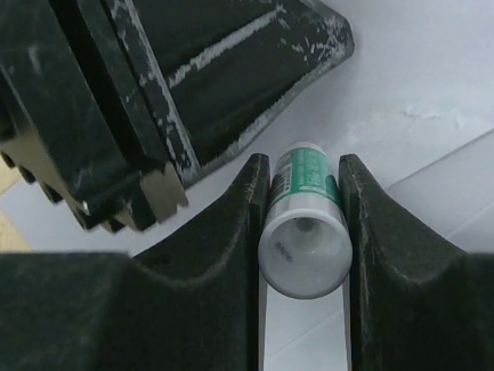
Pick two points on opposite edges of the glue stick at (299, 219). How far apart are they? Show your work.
True size ≈ 1.8 cm
Edge pixels: (268, 213), (347, 230)
Size in pixels = √((347 − 268)² + (230 − 213)²) = 81 px
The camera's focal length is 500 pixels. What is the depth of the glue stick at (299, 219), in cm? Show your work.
Distance = focal length × true size / size in pixels = 500 × 1.8 / 81 = 11.1 cm
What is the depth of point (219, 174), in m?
0.181
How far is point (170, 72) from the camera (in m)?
0.109
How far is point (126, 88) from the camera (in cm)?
9.4
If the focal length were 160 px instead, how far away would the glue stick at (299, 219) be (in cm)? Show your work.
Distance = focal length × true size / size in pixels = 160 × 1.8 / 81 = 3.6 cm
